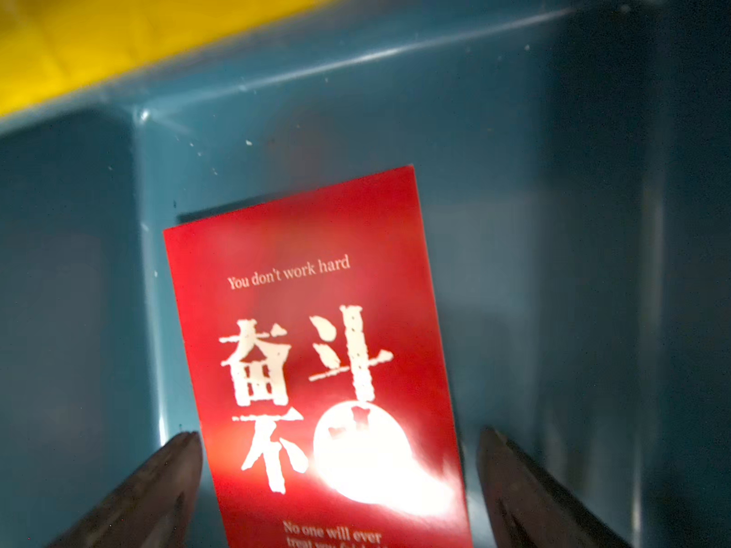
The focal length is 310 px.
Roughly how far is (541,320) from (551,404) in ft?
0.074

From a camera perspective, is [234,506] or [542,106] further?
[234,506]

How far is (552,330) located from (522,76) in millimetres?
67

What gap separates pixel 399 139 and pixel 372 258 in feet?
0.117

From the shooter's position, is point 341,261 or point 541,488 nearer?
point 541,488

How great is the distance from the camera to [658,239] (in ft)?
0.276

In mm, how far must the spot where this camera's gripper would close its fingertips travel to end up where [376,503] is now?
22

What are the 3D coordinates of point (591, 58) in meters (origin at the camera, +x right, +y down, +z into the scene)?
(0.059, -0.053, 0.086)

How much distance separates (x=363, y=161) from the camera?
9.9 centimetres

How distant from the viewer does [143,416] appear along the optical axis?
0.125 metres

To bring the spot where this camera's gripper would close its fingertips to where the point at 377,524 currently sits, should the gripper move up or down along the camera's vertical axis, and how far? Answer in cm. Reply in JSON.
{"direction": "down", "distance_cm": 2.5}

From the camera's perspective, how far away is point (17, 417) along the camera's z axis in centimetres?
8.9

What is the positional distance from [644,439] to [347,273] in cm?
8.9

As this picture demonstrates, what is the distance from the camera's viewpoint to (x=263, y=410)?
0.343 ft

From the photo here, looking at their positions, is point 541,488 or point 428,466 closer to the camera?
point 541,488

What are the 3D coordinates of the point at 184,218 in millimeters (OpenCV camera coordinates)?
(-72, -21, 115)

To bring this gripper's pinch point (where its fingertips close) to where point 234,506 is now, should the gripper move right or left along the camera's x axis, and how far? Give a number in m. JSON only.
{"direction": "left", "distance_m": 0.041}

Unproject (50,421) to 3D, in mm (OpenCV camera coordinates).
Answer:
(-109, 48, 97)

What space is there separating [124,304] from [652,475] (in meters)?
0.180

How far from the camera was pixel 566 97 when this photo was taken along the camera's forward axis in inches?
3.44

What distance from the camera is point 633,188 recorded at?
0.086 meters

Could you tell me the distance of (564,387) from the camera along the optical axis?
0.299ft

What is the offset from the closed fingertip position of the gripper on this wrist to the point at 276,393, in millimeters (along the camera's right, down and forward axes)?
(-23, -12, 9)

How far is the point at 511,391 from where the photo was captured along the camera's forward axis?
94mm

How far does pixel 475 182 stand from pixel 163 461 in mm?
111
